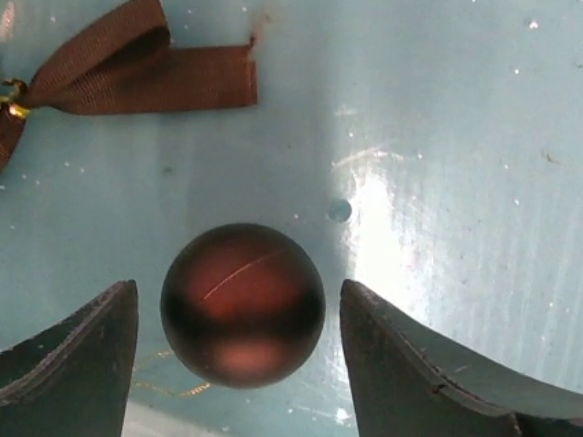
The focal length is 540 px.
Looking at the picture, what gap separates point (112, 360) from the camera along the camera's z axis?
0.382ft

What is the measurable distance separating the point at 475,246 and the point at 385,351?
92 mm

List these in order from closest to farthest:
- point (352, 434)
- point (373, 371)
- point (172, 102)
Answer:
1. point (373, 371)
2. point (172, 102)
3. point (352, 434)

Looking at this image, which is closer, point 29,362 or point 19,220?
point 29,362

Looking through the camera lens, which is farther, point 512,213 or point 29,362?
point 512,213

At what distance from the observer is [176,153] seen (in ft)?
0.565

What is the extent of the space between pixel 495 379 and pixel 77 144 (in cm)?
14.1

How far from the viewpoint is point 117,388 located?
0.121m

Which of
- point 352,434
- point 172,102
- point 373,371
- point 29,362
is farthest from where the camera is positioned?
point 352,434

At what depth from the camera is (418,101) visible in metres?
0.173

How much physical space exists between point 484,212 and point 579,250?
0.035 meters

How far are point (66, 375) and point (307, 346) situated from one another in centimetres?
7.5

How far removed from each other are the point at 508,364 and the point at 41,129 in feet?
0.578

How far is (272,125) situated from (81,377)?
0.336 feet

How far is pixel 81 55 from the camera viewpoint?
15.7 cm

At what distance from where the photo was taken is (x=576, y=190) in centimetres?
18.1

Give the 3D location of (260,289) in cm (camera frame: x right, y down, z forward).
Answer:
(-0.8, 1.8, 13.9)

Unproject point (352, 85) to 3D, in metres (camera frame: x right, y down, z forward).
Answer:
(0.019, -0.041, 0.171)

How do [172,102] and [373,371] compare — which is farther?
[172,102]

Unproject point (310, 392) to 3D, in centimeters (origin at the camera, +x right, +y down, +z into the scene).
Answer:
(0.6, 6.2, 19.0)

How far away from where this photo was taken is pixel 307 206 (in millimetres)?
178

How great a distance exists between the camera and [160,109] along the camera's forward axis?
0.166 m

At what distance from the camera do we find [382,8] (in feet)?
0.548
